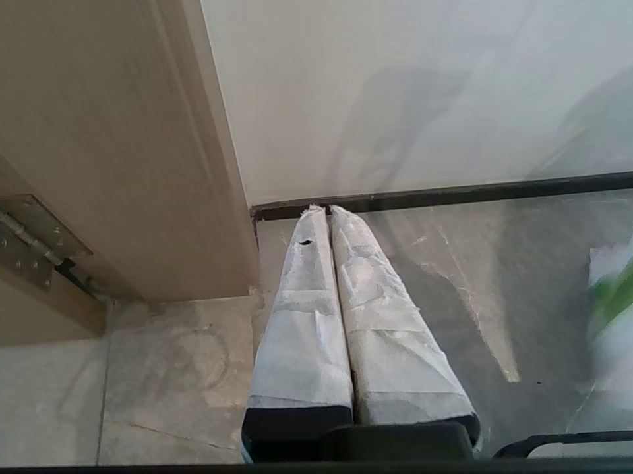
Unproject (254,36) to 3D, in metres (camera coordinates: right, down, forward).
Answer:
(-0.070, -0.223, 0.478)

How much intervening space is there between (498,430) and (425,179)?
423mm

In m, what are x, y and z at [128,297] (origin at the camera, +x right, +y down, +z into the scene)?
(-0.321, 0.103, 0.711)

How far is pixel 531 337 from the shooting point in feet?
2.390

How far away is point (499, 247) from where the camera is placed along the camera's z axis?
0.806 m

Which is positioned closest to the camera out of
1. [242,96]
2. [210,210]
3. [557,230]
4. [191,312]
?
[210,210]

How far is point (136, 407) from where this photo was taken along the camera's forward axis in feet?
2.123

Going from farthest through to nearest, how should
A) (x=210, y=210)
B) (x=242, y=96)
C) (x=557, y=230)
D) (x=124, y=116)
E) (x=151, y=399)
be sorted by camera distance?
(x=557, y=230)
(x=151, y=399)
(x=242, y=96)
(x=210, y=210)
(x=124, y=116)

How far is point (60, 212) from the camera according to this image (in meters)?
0.455

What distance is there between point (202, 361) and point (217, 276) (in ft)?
0.493

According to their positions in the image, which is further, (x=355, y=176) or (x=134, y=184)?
(x=355, y=176)

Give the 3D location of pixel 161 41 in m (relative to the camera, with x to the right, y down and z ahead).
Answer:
(-0.105, -0.133, 0.286)

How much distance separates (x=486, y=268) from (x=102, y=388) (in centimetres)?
68.0

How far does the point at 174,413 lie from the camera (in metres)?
0.649

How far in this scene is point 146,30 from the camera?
0.908 ft

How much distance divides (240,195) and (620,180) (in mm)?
752

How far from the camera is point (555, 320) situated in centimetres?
74.4

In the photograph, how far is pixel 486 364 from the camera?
706 mm

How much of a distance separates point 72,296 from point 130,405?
0.194 meters

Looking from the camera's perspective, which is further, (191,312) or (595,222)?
(595,222)

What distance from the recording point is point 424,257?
0.792 meters

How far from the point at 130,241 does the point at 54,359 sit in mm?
311

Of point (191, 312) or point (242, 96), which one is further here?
point (191, 312)
